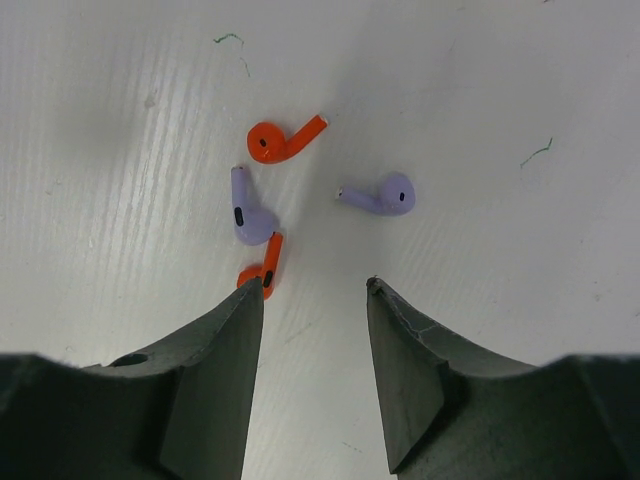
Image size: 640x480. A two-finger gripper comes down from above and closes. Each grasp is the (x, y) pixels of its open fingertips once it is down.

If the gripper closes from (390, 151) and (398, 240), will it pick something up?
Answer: Yes

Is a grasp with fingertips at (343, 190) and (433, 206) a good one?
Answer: No

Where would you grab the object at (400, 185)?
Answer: [[383, 151], [394, 241]]

